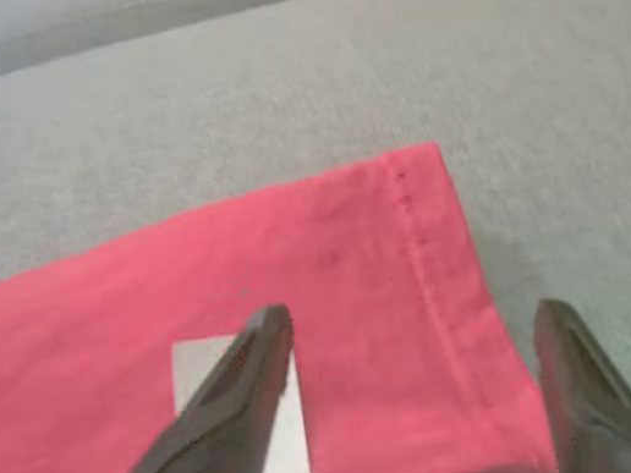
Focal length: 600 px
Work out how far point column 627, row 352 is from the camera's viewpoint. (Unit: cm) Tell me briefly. Point column 627, row 352 lies at roughly 14.5 cm from the camera.
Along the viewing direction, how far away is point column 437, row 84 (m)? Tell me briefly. From where the picture was taken, point column 437, row 84 is about 0.249 m away.
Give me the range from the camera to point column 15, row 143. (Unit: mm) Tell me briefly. Along the camera's viewing axis, point column 15, row 143 is 288 mm out.
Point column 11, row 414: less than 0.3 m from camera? yes
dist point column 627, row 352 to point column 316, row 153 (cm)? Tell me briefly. Measured in 3D, the distance from point column 627, row 352 to point column 316, row 153 is 13.1 cm.
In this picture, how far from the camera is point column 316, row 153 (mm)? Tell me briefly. Along the camera's viewing axis, point column 316, row 153 is 230 mm out.
